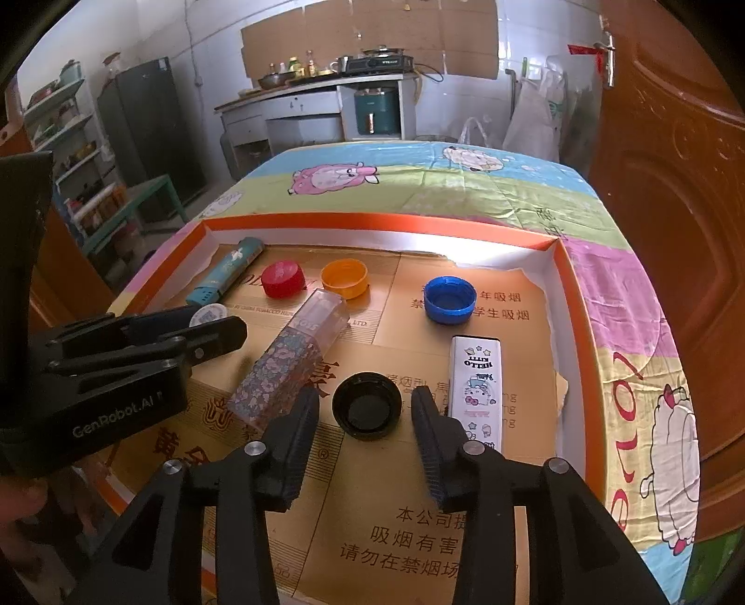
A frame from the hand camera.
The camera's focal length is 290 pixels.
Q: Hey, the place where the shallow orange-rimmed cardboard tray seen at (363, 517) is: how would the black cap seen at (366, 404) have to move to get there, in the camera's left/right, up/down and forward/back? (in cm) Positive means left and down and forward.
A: 0.1, 4.6, -2.5
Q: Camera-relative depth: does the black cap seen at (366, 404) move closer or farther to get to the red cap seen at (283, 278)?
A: farther
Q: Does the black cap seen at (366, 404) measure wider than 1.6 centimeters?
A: Yes
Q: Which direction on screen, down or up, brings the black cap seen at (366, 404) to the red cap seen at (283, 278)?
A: up
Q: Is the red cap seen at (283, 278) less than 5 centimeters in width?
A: Yes
